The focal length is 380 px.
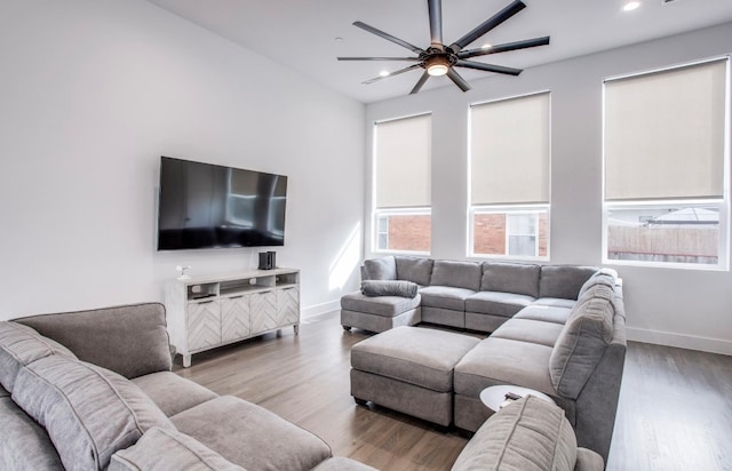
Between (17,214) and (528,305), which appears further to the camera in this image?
(528,305)

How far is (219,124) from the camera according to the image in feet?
14.3

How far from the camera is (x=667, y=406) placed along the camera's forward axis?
9.15ft

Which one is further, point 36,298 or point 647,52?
point 647,52

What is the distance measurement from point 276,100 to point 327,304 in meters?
3.07

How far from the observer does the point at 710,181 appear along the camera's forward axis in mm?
4086

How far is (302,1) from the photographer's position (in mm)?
3584

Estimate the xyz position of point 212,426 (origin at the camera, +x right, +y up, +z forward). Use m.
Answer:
(-0.63, -0.79, 1.54)

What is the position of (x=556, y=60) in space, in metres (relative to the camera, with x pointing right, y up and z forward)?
(2.45, 2.26, 4.85)

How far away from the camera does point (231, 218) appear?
4.33m

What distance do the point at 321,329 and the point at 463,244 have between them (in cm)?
245

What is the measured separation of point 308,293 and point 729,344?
493 cm

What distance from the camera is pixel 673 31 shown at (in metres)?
4.13

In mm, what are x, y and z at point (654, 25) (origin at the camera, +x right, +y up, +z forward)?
(3075, 2235, 4008)

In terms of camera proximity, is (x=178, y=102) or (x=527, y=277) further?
(x=527, y=277)

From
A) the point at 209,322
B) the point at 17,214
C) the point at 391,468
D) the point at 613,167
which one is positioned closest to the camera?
the point at 391,468

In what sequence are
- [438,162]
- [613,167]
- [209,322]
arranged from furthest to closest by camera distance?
1. [438,162]
2. [613,167]
3. [209,322]

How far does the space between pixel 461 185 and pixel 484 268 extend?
4.31ft

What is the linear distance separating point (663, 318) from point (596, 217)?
1337mm

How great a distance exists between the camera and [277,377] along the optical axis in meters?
3.32

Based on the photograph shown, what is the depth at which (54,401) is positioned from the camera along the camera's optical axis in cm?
102

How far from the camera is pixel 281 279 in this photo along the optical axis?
4.82 m

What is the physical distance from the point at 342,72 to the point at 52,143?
3.48 m
